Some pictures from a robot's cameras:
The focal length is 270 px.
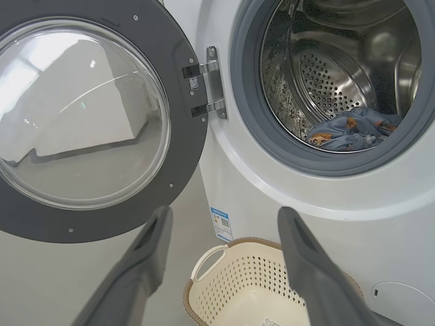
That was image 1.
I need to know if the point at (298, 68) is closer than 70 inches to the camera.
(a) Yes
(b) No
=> (a) Yes
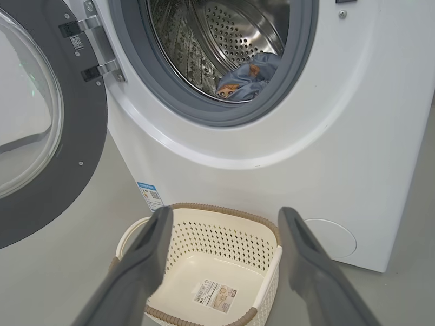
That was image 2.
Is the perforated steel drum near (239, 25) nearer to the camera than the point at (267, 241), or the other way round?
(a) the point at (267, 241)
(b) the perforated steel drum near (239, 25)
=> (a) the point at (267, 241)
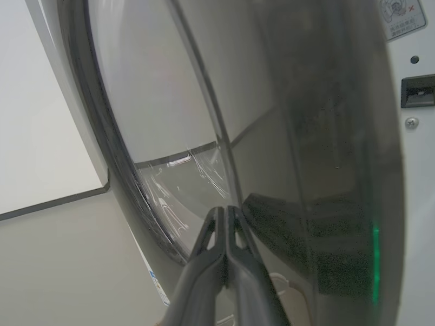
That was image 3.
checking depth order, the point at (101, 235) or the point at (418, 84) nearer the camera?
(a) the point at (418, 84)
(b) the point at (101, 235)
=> (a) the point at (418, 84)
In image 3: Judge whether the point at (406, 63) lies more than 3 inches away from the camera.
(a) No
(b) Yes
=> (b) Yes
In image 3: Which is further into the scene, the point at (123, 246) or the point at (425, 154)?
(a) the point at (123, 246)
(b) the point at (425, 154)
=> (a) the point at (123, 246)
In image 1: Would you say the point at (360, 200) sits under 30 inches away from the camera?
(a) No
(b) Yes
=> (b) Yes
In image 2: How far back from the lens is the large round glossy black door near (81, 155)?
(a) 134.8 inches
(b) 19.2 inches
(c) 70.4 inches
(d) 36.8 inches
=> (b) 19.2 inches
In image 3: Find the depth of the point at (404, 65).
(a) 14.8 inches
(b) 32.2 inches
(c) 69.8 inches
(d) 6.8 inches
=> (d) 6.8 inches
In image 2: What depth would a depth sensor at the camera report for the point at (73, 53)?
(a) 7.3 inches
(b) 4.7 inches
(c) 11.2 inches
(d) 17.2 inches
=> (d) 17.2 inches
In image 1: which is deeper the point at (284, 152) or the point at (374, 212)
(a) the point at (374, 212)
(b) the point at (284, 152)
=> (b) the point at (284, 152)
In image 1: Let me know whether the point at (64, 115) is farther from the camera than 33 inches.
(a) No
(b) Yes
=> (a) No
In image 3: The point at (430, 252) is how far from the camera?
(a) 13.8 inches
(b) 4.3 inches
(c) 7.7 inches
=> (c) 7.7 inches
